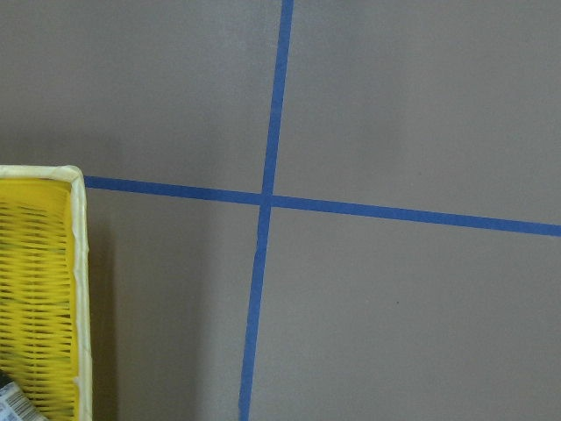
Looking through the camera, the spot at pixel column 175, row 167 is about 35.3 cm away.
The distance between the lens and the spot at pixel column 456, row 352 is 36.5 cm.
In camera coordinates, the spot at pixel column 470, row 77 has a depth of 36.5 cm.
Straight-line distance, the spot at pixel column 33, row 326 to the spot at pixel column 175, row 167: 17.1 cm.
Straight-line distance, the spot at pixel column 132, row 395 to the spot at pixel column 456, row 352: 28.9 cm.
